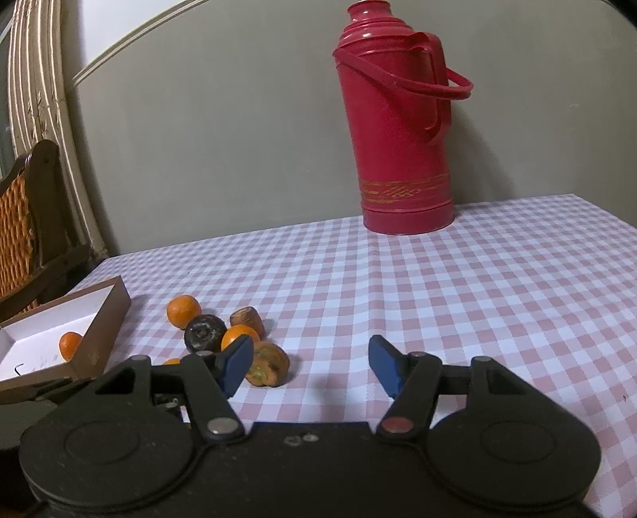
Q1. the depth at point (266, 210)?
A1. 23.3 inches

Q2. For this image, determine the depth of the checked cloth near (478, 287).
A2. 10.3 inches

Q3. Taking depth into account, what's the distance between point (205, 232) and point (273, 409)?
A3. 20.9 inches

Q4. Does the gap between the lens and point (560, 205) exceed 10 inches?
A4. yes

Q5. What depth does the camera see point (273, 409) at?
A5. 7.4 inches

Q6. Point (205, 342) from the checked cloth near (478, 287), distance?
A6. 10.3 inches

